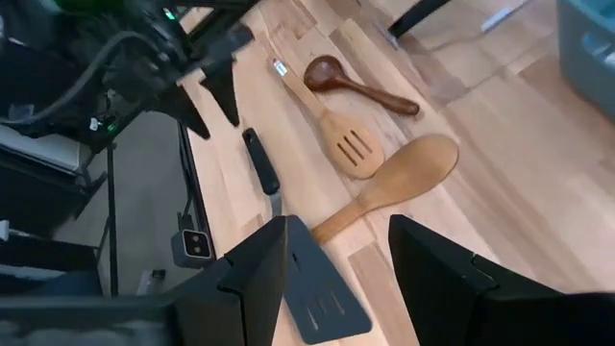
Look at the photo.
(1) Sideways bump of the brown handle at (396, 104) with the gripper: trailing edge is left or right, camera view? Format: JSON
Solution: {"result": "left"}
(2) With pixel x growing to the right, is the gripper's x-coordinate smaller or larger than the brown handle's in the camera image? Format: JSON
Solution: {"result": "smaller"}
